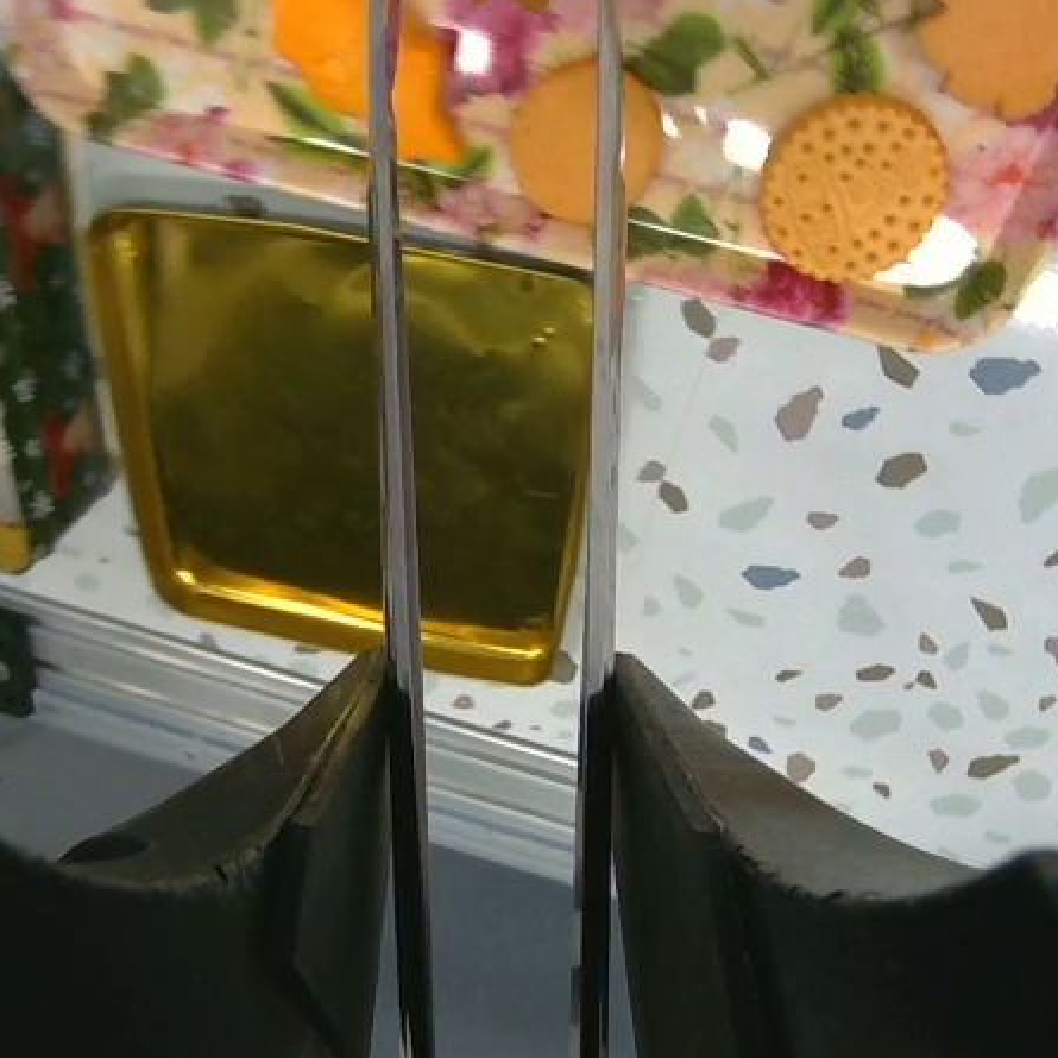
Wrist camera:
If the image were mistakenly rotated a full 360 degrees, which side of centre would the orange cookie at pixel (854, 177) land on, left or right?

right

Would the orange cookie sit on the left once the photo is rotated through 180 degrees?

yes

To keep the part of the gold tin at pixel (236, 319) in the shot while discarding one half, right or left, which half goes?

right

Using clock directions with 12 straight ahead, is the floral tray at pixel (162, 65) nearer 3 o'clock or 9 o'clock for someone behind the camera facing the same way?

9 o'clock

